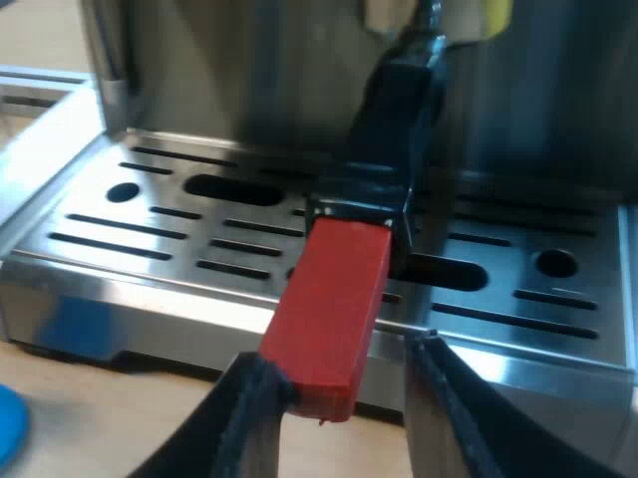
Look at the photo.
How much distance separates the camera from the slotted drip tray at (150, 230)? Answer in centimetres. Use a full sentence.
In this image, the depth of the slotted drip tray at (150, 230) is roughly 30.4 centimetres.
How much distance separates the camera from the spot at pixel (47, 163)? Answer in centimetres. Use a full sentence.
In this image, the depth of the spot at pixel (47, 163) is roughly 35.9 centimetres.
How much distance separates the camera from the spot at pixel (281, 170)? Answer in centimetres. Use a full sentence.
In this image, the depth of the spot at pixel (281, 170) is roughly 33.6 centimetres.
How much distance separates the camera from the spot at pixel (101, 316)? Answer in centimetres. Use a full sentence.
In this image, the depth of the spot at pixel (101, 316) is roughly 27.7 centimetres.
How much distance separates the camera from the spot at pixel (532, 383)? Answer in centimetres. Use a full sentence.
In this image, the depth of the spot at pixel (532, 383) is roughly 23.1 centimetres.
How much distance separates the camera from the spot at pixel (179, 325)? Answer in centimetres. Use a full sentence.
In this image, the depth of the spot at pixel (179, 325) is roughly 26.6 centimetres.
